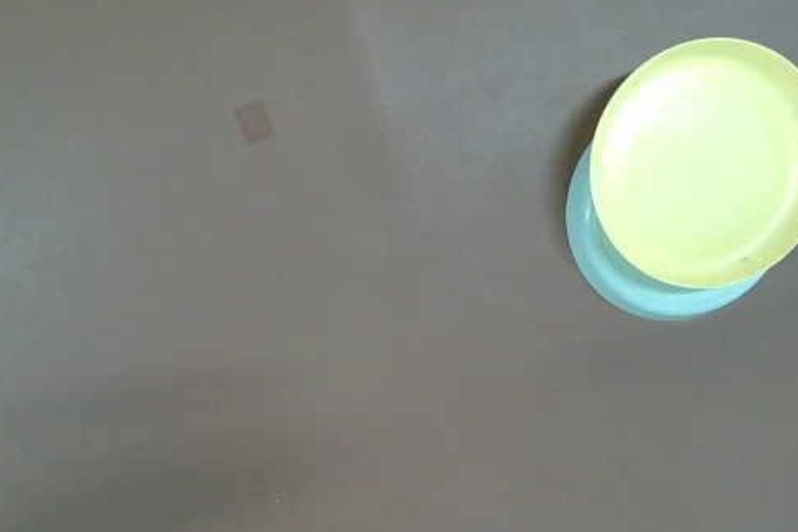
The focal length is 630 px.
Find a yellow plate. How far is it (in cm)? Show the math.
Location: (712, 147)
Endpoints: (711, 39), (711, 287)
Size in the image = 287 - 39 = 248 px
Actual size ≈ 17.3 cm
Depth = focal length · actual size / size in the image = 630 · 17.3 / 248 = 43.9 cm
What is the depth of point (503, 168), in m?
0.50
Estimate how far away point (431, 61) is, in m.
0.49
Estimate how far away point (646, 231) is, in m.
0.47
